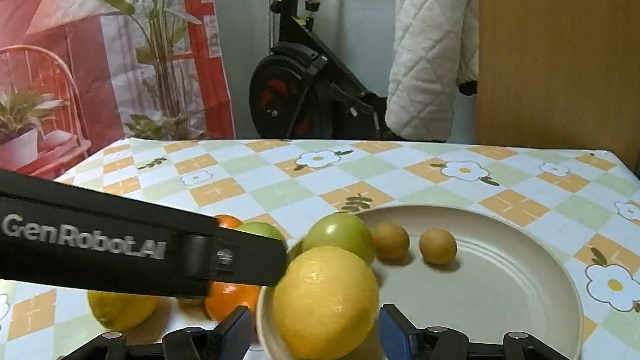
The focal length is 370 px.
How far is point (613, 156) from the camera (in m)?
0.420
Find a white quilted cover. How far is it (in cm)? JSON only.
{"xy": [435, 48], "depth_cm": 68.6}
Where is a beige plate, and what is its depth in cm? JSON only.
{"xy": [504, 282], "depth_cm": 22.7}
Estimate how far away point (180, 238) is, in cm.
8.2
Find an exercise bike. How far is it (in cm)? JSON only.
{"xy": [303, 90], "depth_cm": 123.1}
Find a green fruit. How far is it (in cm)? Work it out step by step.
Location: (345, 231)
Edges: (310, 228), (373, 241)
Apparent size = √((373 − 310)² + (241 − 228)²) = 64 px
Real size ≈ 4.1 cm
Depth = focal length × real size ÷ apparent size = 370 × 4.1 ÷ 64 = 23.7 cm
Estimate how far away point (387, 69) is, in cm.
130.9
